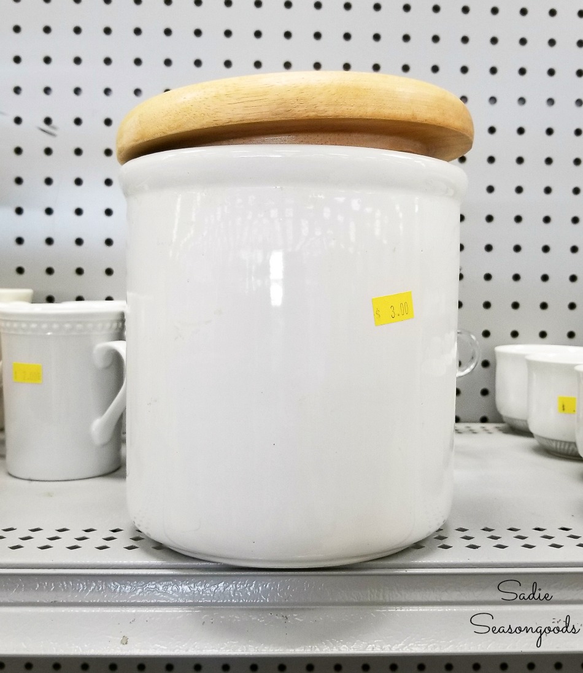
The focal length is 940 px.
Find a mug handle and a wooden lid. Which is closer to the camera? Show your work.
Mug handle: pixel (119, 400), depth ≈ 57.4 cm
Wooden lid: pixel (300, 113), depth ≈ 41.4 cm
Depths: 41.4 < 57.4
Closer to the camera: wooden lid
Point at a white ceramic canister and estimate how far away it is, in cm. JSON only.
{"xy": [292, 349], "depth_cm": 41.6}
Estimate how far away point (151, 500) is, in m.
0.449
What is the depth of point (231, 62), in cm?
72.2
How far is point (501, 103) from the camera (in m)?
0.743
